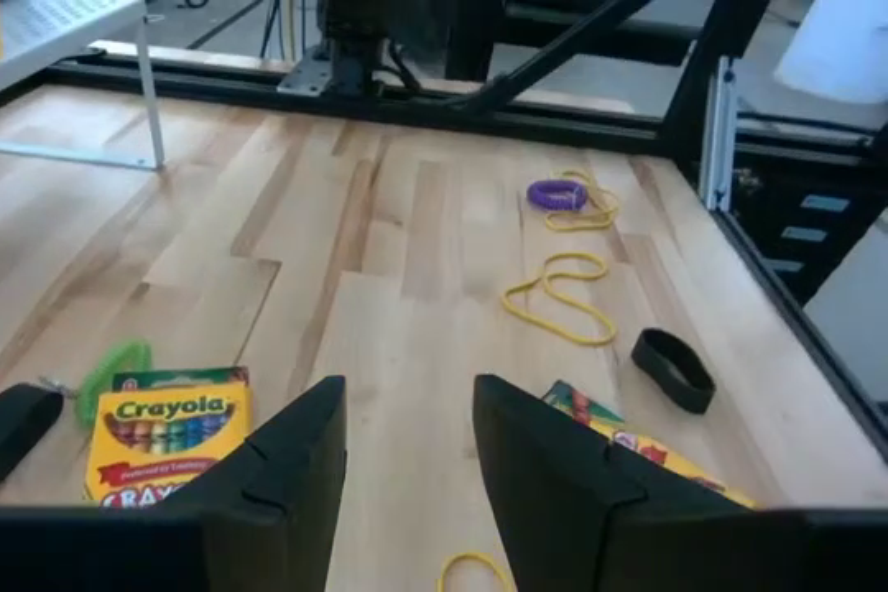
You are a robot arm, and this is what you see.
To put the face-up crayon box at x=170, y=430 at the image centre by turning the camera, should the camera turn right or left?

left

Should someone behind the camera, looking the same way, grab the face-up crayon box at x=170, y=430 with their right or left hand if they want to reach across their body?

right

